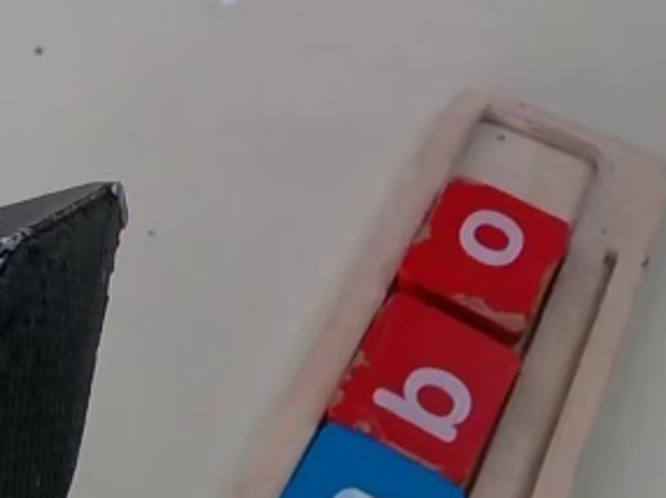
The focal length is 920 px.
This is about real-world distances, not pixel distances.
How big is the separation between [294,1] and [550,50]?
0.231ft

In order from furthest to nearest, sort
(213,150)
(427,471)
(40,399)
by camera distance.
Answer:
(213,150)
(427,471)
(40,399)

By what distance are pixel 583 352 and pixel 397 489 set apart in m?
0.051

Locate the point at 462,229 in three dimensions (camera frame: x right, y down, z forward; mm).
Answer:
(29, -5, 207)

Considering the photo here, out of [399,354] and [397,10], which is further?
[397,10]

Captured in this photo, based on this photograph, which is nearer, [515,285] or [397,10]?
[515,285]

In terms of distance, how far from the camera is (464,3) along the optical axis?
0.248 m

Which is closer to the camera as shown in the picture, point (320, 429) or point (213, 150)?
point (320, 429)

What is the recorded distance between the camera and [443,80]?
0.768ft

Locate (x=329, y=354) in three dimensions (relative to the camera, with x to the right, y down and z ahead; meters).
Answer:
(-0.001, 0.022, 0.195)

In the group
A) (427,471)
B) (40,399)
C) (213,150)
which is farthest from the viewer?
(213,150)

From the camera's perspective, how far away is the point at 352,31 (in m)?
0.241

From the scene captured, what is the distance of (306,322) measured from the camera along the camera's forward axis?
0.200m

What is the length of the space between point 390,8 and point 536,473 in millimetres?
128

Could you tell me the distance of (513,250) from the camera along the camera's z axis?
205 millimetres

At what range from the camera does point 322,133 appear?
0.224 meters

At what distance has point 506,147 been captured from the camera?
0.223 m

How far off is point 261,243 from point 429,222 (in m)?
0.038

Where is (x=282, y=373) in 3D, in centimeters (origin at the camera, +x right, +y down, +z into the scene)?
(-1.0, 2.5, 19.4)

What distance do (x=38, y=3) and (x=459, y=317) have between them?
13.9 cm

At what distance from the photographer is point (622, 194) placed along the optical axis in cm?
21.8

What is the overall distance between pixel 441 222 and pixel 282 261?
3.7 cm

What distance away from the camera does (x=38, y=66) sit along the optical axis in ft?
0.758
